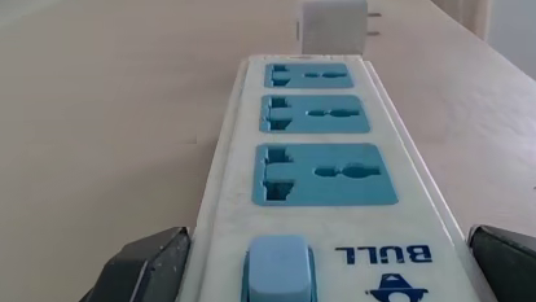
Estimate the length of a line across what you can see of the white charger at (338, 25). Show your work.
Physical size ~ 4.0 cm
Opposite edges: (298, 25), (367, 25)
Size in pixels = 367 - 298 = 69 px
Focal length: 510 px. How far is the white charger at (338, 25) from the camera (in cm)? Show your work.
Depth = focal length * physical size / size in pixels = 510 * 4.0 / 69 = 29.6 cm
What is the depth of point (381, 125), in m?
0.155
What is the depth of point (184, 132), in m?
0.240
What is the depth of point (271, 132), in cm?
15.0
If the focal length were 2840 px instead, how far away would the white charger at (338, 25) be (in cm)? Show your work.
Depth = focal length * physical size / size in pixels = 2840 * 4.0 / 69 = 164.6 cm
